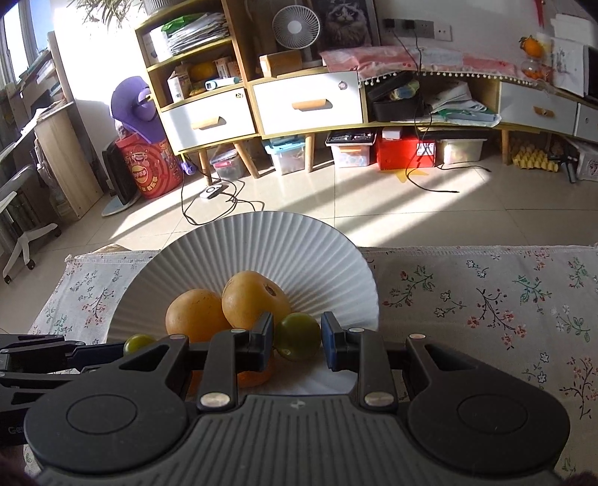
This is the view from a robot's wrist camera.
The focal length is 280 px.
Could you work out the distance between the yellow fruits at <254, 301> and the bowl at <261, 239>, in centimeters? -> 8.4 cm
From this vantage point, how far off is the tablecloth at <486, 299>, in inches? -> 7.3 in
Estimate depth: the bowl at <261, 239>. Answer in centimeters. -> 24.3 cm
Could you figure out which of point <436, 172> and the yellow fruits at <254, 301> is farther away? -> Point <436, 172>
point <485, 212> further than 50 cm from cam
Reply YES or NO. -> YES
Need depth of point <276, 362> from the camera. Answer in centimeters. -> 16.5 cm
